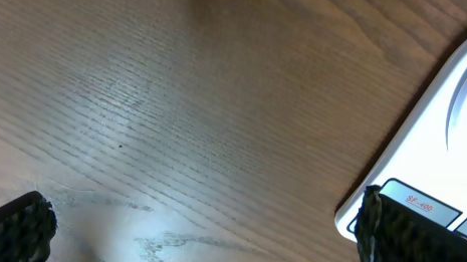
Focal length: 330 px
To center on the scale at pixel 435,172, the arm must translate right.
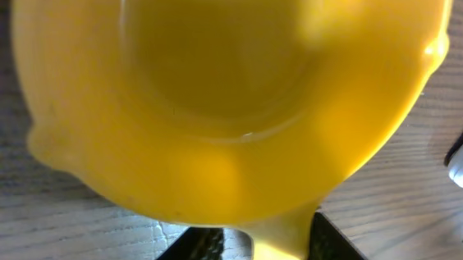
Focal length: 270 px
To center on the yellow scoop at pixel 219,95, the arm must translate left.
